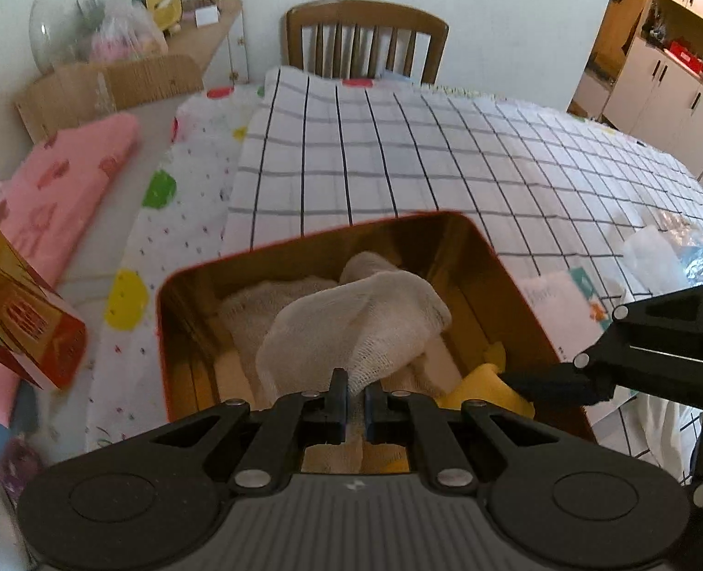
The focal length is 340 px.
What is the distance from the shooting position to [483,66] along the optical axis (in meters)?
0.992

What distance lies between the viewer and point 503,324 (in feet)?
0.617

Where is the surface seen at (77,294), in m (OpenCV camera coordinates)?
(-0.228, 0.006, 0.219)

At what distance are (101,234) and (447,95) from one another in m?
0.456

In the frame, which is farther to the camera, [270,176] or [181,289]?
[270,176]

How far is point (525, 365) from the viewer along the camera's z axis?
0.175 m

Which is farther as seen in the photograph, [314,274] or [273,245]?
[314,274]

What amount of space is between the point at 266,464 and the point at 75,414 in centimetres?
21.1

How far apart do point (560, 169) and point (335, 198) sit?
286 mm

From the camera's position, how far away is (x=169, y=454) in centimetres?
6.1

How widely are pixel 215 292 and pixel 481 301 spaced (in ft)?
0.518

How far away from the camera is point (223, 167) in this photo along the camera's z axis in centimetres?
30.4

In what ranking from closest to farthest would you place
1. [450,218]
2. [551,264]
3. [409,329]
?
[409,329] → [450,218] → [551,264]

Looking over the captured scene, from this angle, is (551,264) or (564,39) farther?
(564,39)

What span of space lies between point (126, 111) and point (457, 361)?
532mm

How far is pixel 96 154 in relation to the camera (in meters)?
0.281

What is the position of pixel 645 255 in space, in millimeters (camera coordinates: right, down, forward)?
(310, -35, 265)

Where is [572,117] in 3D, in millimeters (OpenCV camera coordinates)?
(382, -296, 456)

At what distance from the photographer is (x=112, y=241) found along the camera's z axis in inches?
9.80

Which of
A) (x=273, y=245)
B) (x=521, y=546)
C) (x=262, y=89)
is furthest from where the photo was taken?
(x=262, y=89)

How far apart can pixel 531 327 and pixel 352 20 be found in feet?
3.213

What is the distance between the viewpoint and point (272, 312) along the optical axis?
0.188 m

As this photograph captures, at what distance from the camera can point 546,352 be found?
0.157 m
